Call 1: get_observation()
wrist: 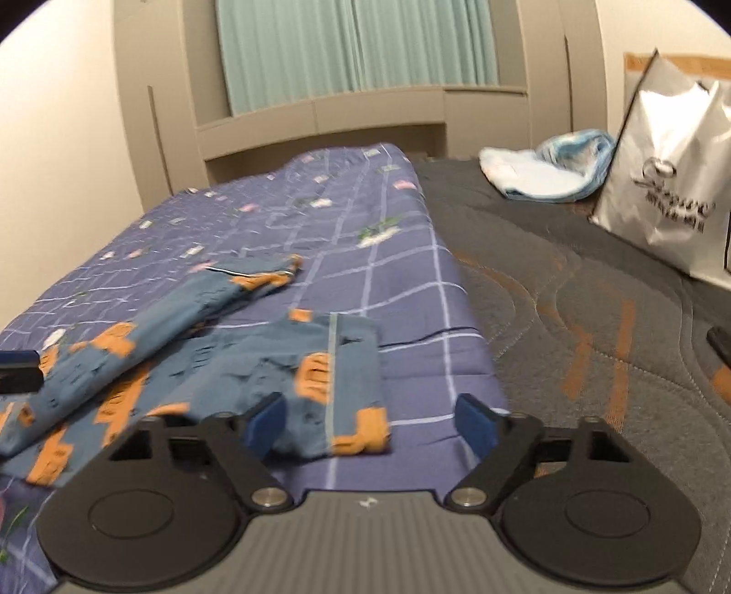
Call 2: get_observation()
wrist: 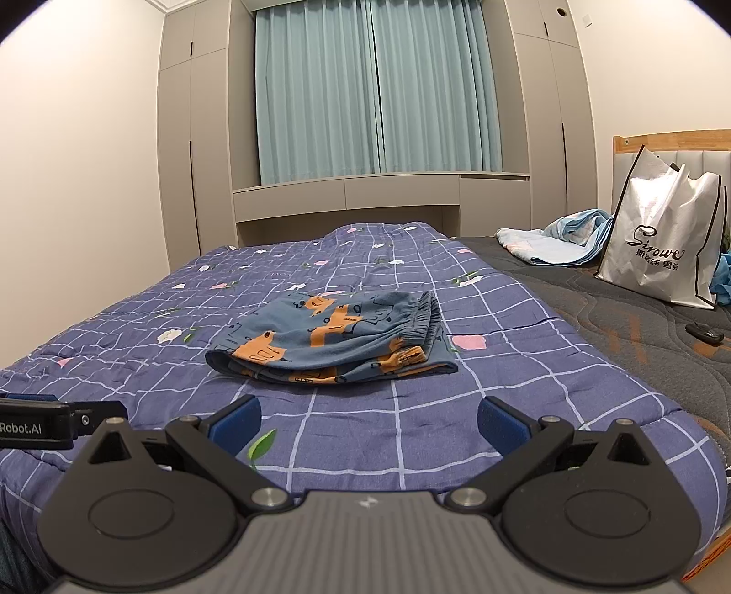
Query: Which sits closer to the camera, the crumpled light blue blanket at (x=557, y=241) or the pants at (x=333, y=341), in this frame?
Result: The pants.
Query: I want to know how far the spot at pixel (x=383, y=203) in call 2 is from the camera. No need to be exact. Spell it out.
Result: One hundred eighty-seven centimetres.
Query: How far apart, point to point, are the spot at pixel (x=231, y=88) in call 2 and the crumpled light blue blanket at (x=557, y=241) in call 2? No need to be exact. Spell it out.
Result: Two hundred seven centimetres.
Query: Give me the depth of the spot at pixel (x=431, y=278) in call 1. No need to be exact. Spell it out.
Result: Twenty-nine centimetres.
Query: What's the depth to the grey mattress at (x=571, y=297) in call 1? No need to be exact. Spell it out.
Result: Thirty-three centimetres.
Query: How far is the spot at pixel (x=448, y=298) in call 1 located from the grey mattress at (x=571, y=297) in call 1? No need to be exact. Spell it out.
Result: Seventeen centimetres.
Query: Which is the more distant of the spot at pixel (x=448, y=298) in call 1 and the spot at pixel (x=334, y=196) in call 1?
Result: The spot at pixel (x=334, y=196) in call 1.
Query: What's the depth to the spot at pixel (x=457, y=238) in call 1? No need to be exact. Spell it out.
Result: Forty-nine centimetres.
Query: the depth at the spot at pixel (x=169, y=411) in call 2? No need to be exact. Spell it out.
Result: Twenty-seven centimetres.
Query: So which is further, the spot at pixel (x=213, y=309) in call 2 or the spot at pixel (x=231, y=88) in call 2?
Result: The spot at pixel (x=231, y=88) in call 2.
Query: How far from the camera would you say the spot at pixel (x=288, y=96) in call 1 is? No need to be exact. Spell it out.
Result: One hundred eighty centimetres.
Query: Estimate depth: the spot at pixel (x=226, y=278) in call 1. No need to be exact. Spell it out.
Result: Thirty-four centimetres.
